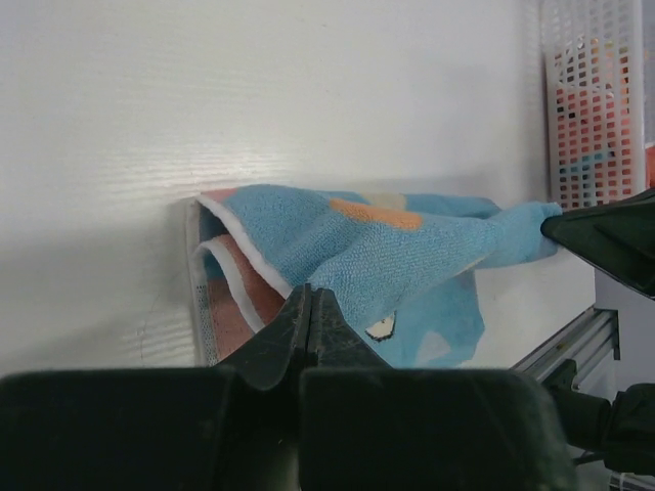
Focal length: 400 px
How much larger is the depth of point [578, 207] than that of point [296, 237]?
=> Approx. 28.5cm
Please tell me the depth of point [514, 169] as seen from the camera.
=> Approx. 44.5cm
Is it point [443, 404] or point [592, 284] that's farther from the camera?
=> Point [592, 284]
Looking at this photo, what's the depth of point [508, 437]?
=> Approx. 3.0cm
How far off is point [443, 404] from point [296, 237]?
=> Approx. 16.0cm
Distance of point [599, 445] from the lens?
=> Approx. 42.5cm
